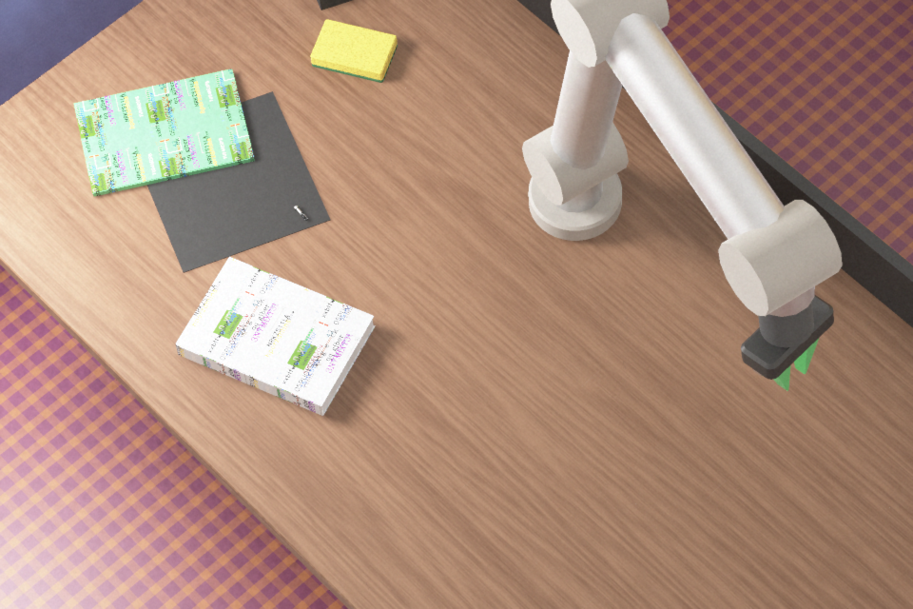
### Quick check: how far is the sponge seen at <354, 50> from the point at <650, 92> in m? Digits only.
0.82

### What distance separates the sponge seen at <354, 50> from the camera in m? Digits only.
4.17

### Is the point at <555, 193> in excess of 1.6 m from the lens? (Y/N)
Y.

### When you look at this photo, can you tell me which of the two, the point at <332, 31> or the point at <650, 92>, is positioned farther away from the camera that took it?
point at <332, 31>

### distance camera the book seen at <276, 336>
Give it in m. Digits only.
3.91

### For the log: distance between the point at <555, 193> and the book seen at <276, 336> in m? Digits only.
0.45

